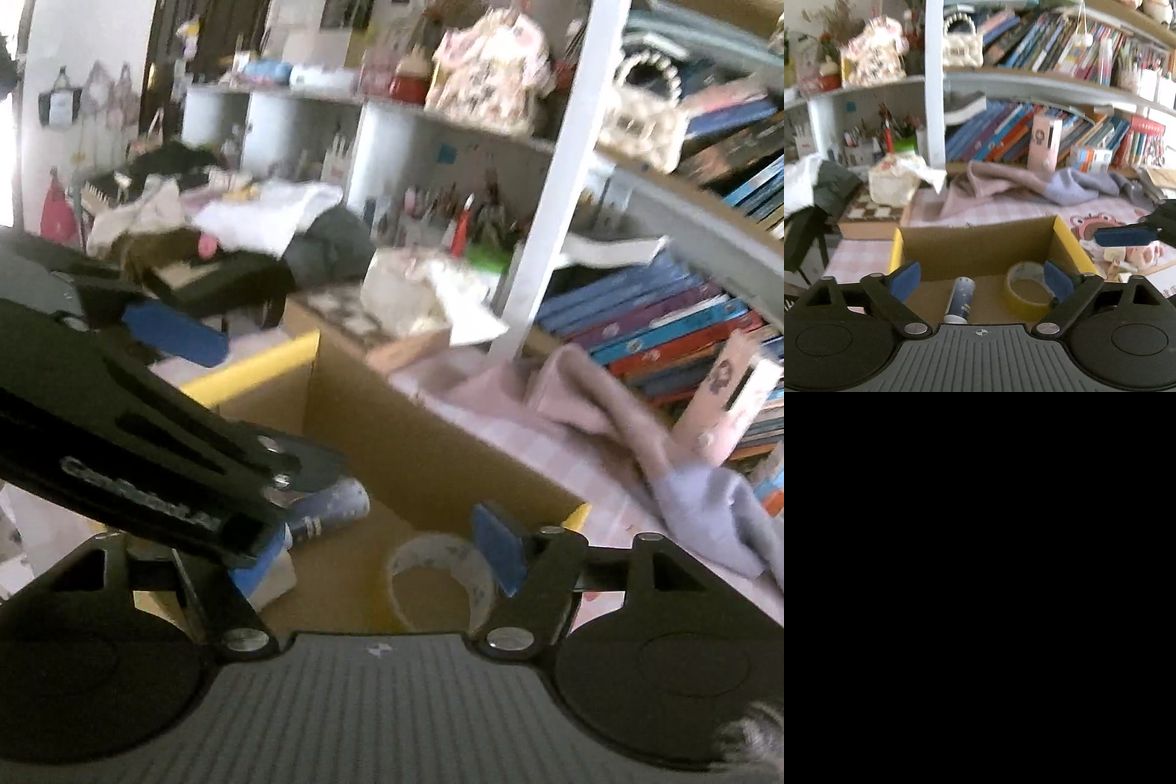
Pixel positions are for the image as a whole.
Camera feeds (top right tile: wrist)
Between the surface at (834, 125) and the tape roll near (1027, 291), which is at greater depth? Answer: surface at (834, 125)
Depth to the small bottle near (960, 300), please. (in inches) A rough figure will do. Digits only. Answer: 11
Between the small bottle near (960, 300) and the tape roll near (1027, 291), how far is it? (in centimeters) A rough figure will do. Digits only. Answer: 11
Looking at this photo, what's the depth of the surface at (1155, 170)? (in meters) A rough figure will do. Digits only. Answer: 0.58
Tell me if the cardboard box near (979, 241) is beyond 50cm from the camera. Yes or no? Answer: no
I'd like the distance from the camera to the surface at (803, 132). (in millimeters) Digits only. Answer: 594
